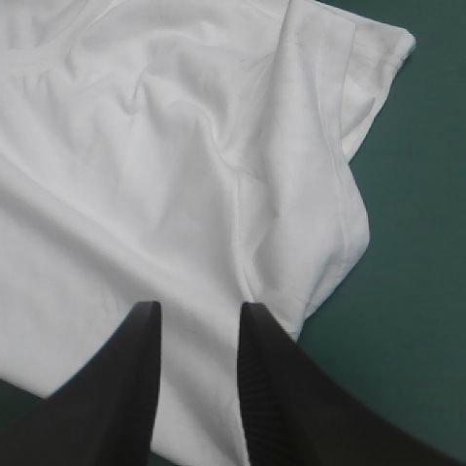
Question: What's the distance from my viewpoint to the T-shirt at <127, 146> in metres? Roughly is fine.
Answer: Approximately 0.33 m.

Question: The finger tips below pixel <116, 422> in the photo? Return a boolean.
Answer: False.

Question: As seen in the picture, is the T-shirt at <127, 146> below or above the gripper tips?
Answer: Above.

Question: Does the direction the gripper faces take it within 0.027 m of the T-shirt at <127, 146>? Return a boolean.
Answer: False

